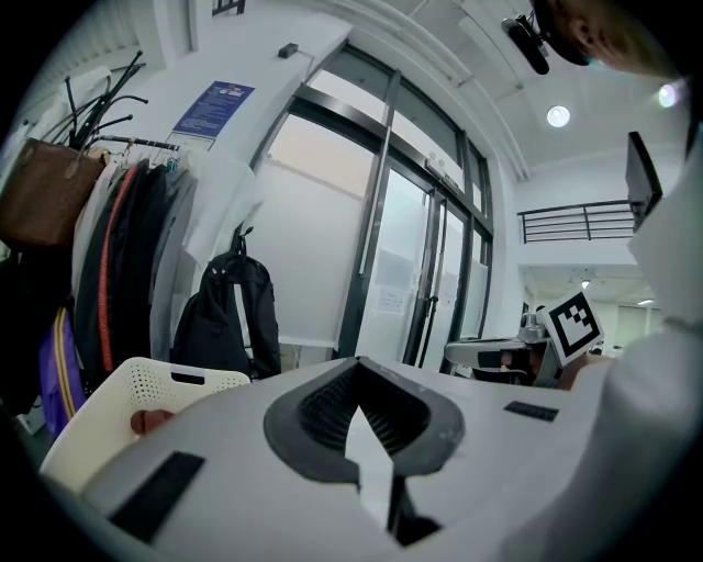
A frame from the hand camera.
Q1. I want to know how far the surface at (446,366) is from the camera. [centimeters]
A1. 192.3 cm.

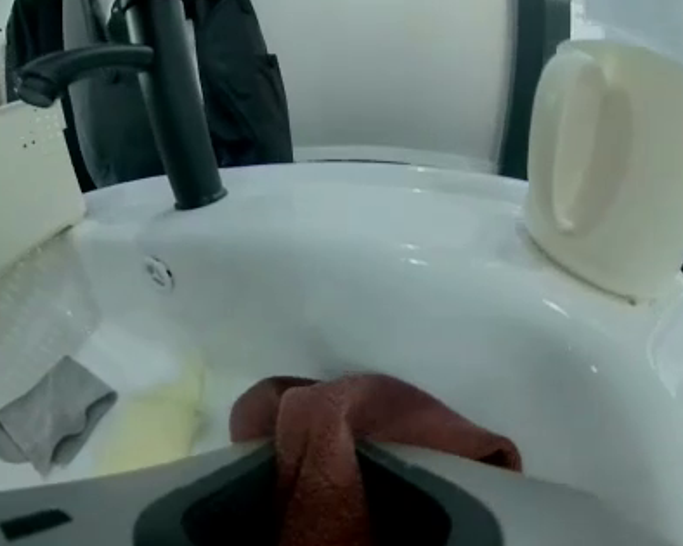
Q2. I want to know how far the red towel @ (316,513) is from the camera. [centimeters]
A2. 7.0 cm.

